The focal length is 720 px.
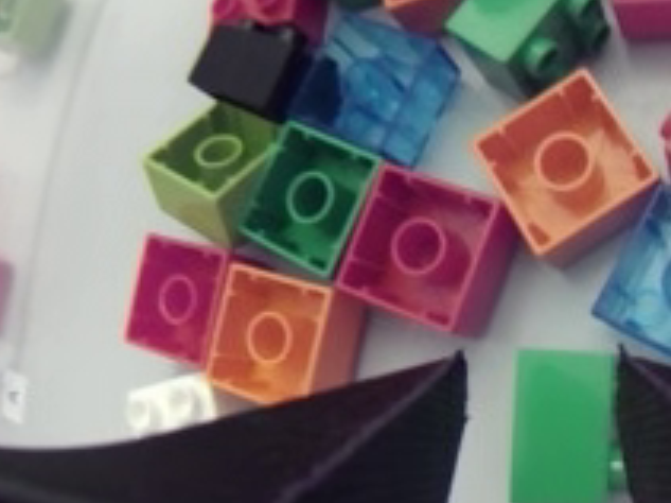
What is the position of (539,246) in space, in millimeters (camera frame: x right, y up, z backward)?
(42, 1, -147)

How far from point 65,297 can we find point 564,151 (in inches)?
7.22

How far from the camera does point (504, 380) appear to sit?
0.17 m

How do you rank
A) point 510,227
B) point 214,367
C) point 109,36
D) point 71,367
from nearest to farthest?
1. point 510,227
2. point 214,367
3. point 71,367
4. point 109,36

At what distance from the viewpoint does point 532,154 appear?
0.531ft

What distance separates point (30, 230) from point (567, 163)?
0.20 meters

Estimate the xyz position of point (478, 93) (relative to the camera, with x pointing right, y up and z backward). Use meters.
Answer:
(0.037, 0.042, -0.186)

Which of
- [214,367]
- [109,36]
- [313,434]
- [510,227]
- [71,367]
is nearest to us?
[313,434]

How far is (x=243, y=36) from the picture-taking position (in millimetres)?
189

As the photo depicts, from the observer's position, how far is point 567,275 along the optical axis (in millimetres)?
166

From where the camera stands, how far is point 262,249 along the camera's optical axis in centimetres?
21.3

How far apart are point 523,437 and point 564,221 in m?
0.05

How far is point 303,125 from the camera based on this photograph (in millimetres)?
185

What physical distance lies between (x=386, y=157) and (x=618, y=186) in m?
0.06

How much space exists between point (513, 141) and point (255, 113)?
7.2cm

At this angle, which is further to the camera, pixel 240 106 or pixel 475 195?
pixel 240 106

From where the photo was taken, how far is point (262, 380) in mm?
185

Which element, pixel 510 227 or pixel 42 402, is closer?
pixel 510 227

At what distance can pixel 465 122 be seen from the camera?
186 millimetres

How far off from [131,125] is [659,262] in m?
0.18

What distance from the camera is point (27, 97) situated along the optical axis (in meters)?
0.25

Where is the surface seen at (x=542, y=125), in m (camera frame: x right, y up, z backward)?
(0.047, 0.029, -0.158)

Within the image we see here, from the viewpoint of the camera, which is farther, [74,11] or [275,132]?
[74,11]
